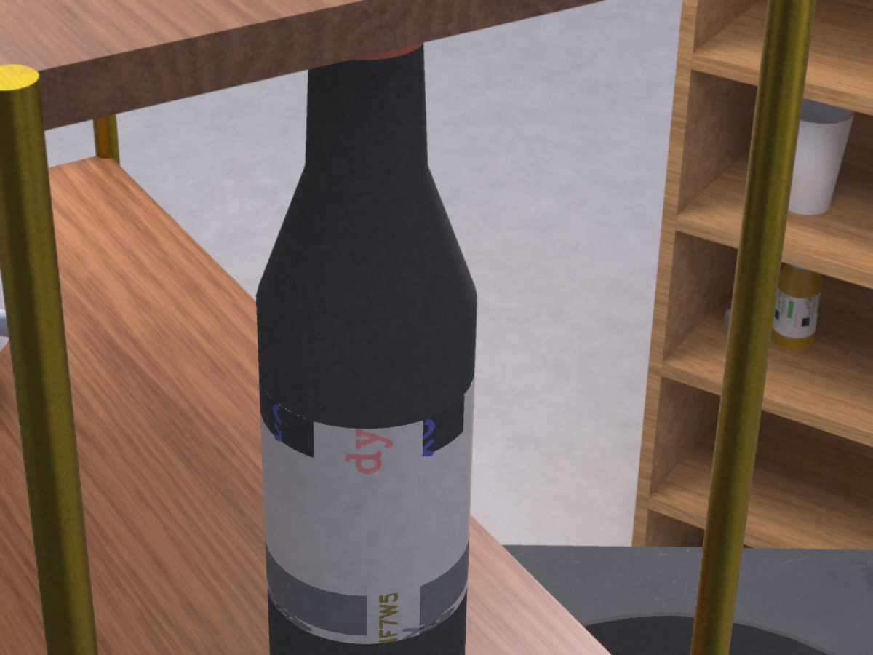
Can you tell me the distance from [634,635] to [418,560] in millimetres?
447

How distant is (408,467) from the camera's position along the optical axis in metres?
0.508

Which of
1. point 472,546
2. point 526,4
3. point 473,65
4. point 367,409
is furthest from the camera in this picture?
point 473,65

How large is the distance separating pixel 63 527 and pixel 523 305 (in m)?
2.380

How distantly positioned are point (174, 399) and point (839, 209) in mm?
1294

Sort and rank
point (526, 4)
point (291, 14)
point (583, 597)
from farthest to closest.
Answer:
point (583, 597), point (526, 4), point (291, 14)

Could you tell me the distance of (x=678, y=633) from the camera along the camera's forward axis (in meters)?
0.954

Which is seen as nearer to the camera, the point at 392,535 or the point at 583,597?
the point at 392,535

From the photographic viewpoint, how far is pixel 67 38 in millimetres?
356

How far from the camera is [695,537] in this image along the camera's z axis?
2.255 m

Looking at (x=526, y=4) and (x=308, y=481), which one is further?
(x=308, y=481)

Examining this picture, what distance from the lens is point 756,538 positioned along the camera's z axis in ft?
6.588

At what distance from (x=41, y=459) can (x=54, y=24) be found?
0.087 m

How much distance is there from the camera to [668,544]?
2173 mm

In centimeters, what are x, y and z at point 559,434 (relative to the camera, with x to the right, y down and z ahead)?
(16.2, 14.1, 248.6)

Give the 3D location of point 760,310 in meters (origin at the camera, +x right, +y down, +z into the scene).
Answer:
(0.082, -0.004, 0.477)

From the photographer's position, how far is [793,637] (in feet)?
3.091

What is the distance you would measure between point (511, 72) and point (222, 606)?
113.98 inches

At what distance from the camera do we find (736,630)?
0.950 metres

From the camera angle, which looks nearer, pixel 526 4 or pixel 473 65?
pixel 526 4

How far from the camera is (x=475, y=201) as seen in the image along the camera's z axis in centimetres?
302.6

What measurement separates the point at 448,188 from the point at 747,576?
2.047 meters

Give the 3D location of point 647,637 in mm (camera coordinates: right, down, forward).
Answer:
(107, 156, 953)
